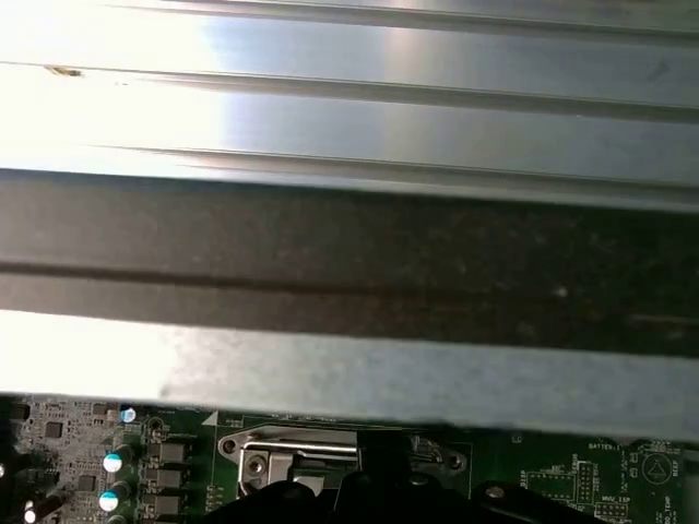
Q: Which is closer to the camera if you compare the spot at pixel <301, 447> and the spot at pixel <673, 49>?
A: spot at pixel <301, 447>
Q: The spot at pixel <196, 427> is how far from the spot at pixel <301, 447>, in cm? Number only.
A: 4.5
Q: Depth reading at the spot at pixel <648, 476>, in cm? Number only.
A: 17.8
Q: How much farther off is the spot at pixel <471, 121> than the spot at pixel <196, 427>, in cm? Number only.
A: 3.6
